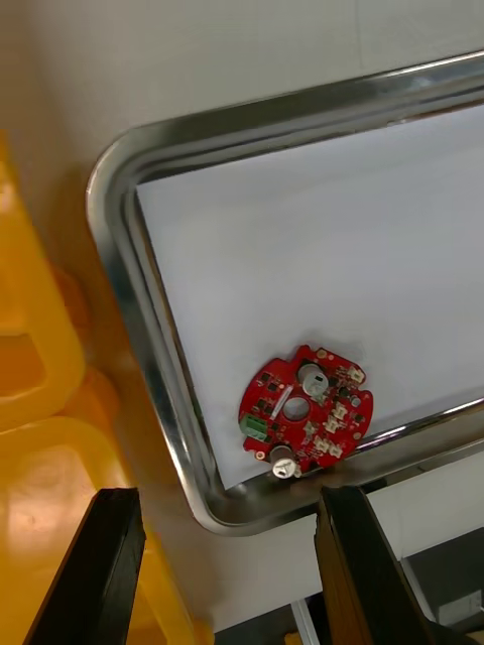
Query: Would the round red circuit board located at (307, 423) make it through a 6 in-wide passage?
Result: Yes
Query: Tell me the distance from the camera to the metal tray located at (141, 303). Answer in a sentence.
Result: The depth is 7.9 in.
